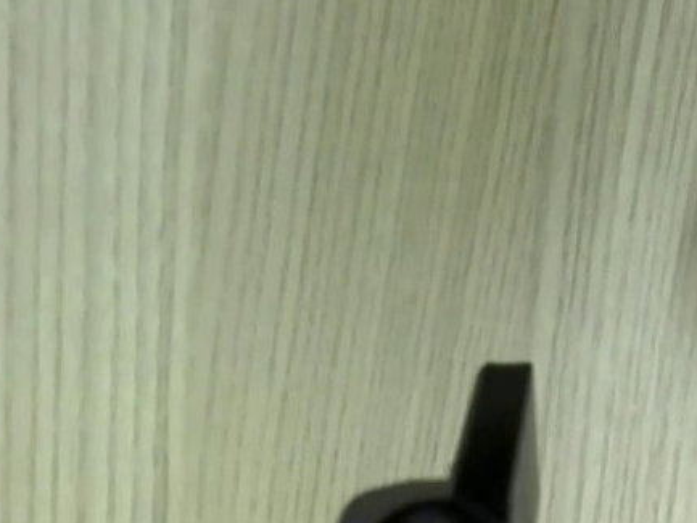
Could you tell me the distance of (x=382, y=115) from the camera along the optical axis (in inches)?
10.82

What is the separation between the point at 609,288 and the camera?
0.27 meters

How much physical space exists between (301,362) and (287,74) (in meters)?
0.07

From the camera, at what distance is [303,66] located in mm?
276

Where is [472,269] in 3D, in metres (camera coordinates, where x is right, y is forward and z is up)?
(0.029, 0.279, -0.002)

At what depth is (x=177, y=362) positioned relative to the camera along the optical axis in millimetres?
302

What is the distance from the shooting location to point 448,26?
266 millimetres

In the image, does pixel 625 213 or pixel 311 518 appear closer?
pixel 625 213

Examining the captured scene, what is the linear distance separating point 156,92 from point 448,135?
6.6cm

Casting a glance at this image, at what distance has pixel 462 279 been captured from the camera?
11.05 inches

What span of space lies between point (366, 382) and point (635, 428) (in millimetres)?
66

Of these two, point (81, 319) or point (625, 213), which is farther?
point (81, 319)

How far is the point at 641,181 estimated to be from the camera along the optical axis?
265 mm

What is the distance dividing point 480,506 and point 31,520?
0.22 m

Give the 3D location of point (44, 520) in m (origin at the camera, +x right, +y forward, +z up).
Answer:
(-0.073, 0.321, -0.065)

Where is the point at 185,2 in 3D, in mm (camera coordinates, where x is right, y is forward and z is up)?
(-34, 279, 57)

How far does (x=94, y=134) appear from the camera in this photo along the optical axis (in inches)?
11.49

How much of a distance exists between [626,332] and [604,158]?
42 mm

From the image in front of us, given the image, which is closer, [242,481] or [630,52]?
[630,52]

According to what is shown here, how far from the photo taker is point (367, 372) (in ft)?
0.96

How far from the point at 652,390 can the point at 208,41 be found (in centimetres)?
13.0
